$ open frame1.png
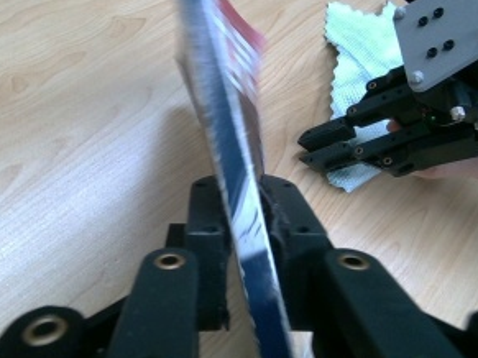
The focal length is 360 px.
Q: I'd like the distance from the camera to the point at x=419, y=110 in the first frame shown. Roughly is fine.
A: 0.24 m
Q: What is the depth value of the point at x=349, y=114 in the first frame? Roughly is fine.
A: 0.27 m
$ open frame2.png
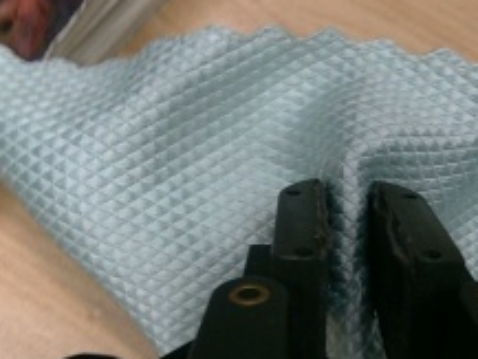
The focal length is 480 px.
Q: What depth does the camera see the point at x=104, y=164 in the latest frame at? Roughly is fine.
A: 0.10 m
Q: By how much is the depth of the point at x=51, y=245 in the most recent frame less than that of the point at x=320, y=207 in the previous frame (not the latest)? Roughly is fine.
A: 0.15 m
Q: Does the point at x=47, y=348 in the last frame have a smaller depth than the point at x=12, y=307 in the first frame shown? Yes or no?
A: yes
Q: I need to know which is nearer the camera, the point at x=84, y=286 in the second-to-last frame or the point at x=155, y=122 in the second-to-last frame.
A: the point at x=84, y=286 in the second-to-last frame
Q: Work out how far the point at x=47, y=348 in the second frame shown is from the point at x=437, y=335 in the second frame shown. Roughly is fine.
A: 0.10 m
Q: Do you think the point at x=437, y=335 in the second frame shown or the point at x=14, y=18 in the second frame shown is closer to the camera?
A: the point at x=437, y=335 in the second frame shown
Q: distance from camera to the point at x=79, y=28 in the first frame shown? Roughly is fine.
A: 0.29 m
